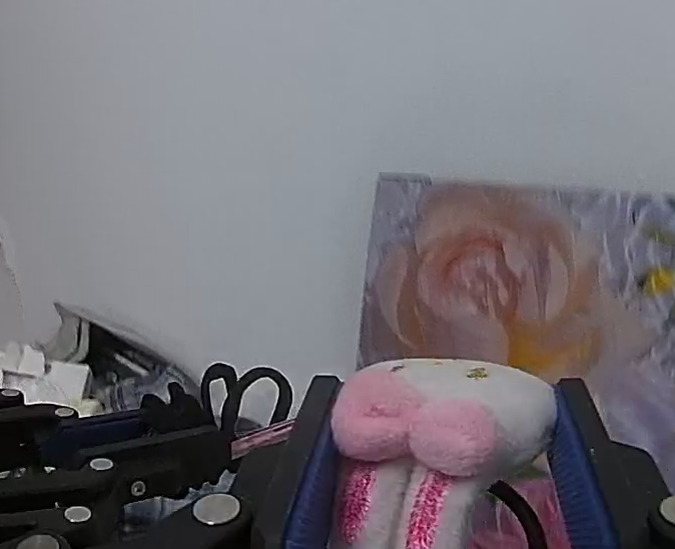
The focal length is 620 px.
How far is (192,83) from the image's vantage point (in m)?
0.57

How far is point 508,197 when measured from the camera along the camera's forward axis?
37.2cm

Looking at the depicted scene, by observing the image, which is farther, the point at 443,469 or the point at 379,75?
the point at 379,75

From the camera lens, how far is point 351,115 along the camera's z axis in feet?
1.50

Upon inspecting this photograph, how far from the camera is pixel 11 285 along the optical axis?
99.9 cm

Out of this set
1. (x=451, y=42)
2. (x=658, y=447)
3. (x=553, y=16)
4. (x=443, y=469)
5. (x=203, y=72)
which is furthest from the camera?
(x=203, y=72)

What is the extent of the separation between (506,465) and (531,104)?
0.31m

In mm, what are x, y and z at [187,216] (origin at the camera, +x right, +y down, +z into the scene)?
(-153, -56, 611)

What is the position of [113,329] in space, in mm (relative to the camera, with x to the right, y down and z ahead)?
(-249, 62, 649)

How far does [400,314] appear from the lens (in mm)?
429

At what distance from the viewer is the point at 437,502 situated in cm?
9.8

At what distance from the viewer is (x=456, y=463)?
3.79 inches

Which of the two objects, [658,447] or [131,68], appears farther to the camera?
[131,68]

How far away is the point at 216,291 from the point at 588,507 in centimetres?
54.9

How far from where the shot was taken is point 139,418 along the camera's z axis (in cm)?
20.4

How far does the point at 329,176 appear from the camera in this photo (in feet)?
1.58

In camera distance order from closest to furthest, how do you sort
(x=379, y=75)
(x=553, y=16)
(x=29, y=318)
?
(x=553, y=16) → (x=379, y=75) → (x=29, y=318)

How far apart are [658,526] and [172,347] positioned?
658 mm

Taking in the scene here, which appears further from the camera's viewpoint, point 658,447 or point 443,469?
point 658,447

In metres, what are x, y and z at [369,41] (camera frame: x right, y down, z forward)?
(0.020, -0.171, 0.431)

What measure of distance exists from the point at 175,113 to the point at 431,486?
560 millimetres

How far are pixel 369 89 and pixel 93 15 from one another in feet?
1.42
